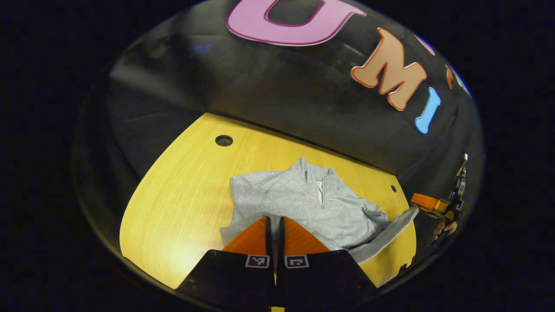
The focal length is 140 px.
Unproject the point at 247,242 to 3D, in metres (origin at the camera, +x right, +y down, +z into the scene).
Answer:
(-0.023, 0.074, 0.086)

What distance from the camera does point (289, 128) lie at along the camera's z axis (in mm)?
426

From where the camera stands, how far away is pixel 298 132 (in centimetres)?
44.0

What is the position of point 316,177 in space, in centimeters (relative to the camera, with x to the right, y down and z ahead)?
(11.5, 6.5, 39.3)

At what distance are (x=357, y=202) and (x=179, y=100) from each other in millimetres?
639

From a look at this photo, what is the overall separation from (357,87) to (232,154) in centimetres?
40.2

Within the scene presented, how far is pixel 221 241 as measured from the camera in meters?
0.194

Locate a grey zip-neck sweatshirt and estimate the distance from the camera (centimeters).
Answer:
(304, 199), 32.2 centimeters

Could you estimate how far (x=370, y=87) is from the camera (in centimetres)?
27.7

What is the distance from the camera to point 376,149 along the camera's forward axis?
0.465m

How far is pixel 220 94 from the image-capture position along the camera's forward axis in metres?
0.315

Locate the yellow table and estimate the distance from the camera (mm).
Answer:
(186, 195), 235 mm

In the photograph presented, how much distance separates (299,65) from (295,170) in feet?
0.993

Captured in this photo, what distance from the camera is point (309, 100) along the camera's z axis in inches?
13.05

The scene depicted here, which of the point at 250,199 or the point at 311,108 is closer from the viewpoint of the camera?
the point at 250,199

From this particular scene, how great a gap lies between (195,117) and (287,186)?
0.394 m

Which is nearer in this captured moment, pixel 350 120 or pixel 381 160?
pixel 350 120

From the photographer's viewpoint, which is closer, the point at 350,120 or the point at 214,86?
the point at 214,86

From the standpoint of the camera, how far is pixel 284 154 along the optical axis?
1.414 ft
